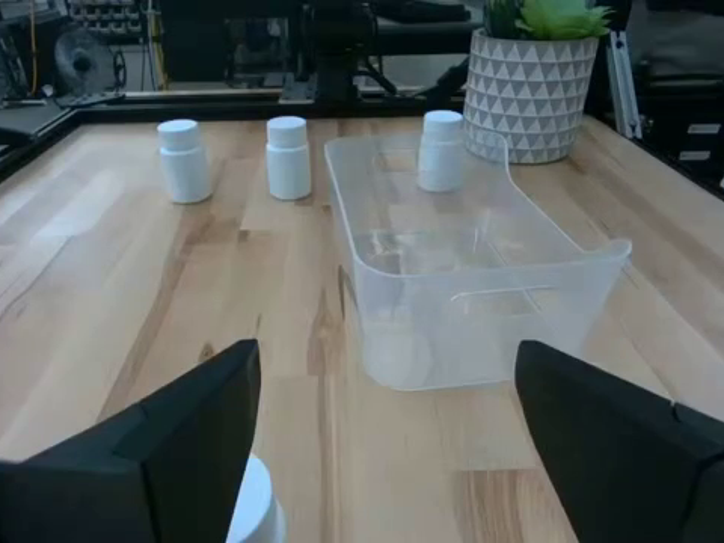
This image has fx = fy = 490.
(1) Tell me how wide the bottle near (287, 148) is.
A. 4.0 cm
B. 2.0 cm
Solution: A
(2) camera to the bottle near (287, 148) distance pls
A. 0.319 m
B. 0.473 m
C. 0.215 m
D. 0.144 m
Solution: B
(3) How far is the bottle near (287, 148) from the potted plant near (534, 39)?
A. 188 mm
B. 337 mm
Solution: B
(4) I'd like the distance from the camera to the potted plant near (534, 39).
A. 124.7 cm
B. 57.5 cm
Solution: B
